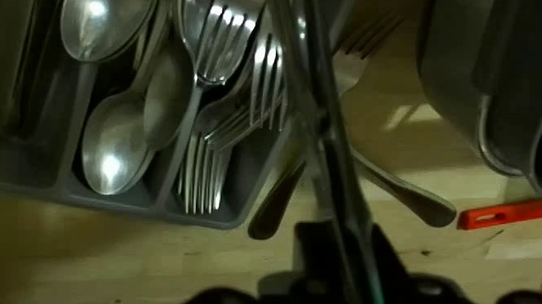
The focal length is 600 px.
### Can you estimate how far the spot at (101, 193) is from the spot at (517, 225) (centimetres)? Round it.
Approximately 37 centimetres.

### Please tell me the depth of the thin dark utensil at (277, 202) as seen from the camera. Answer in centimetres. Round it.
Approximately 45 centimetres.

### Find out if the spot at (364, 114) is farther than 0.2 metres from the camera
Yes.

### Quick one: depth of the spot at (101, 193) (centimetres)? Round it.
Approximately 36 centimetres.

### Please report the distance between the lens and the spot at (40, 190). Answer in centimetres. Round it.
Approximately 35 centimetres.

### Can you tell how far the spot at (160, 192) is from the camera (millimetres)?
Approximately 368 millimetres.

